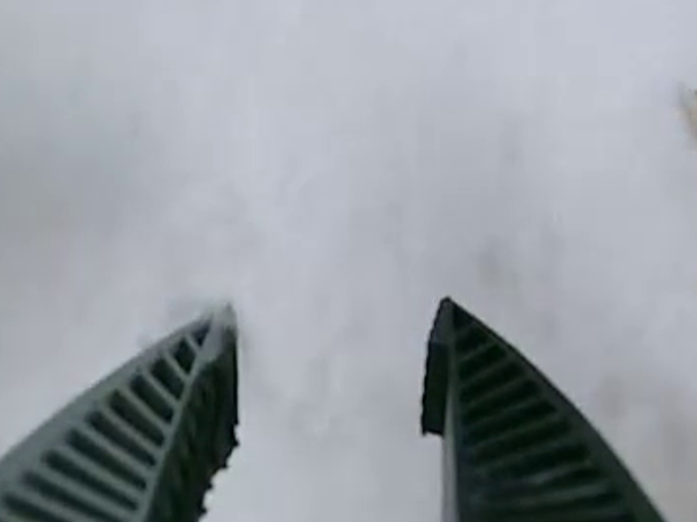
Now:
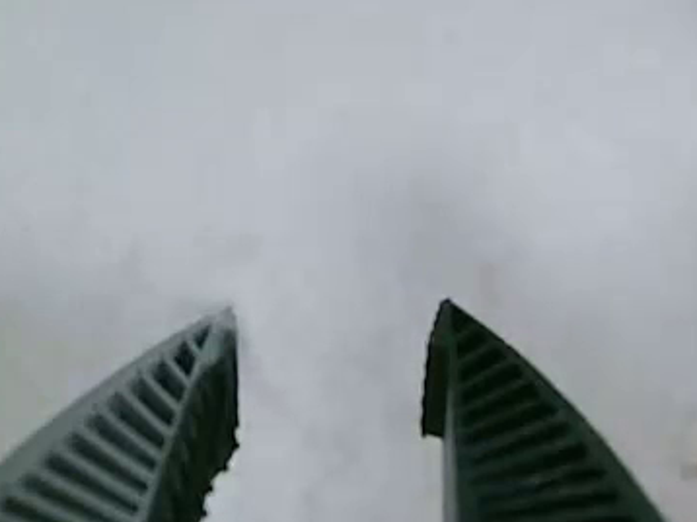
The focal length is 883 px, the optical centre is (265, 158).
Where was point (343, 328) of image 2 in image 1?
[354, 186]
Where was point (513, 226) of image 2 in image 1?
[541, 75]
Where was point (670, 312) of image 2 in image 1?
[696, 170]
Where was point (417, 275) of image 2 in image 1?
[435, 130]
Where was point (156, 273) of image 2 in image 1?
[163, 127]
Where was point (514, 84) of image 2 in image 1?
out of view
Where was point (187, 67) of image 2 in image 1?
out of view
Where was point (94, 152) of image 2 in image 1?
out of view
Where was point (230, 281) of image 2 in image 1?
[239, 136]
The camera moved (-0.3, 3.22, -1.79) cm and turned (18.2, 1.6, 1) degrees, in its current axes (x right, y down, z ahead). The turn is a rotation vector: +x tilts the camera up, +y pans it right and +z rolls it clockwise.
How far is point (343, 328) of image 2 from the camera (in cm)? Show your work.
In image 1: (354, 186)
Lens distortion: small
Corrected for the turn = (354, 186) rotated by (-18.2, -1.6, -1) degrees = (337, 478)
Disparity in y = 478 - 328 = 150 px
Pixels from centre = 478 - 158 = 320 px
Depth = (focal length * move down - pixels from centre * move ahead) / disparity = (883 * 3.22 - 320 * (-1.79)) / 150 = (2843.26 - (-572.8)) / 150 = 3416.06 / 150 = 22.8 cm
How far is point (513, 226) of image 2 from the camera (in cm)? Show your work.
In image 1: (541, 75)
Lens distortion: small
Corrected for the turn = (541, 75) rotated by (-18.2, -1.6, -1) degrees = (520, 354)
Disparity in y = 354 - 226 = 128 px
Pixels from centre = 354 - 158 = 196 px
Depth = (focal length * move down - pixels from centre * move ahead) / disparity = (883 * 3.22 - 196 * (-1.79)) / 128 = (2843.26 - (-350.84)) / 128 = 3194.1 / 128 = 25.0 cm
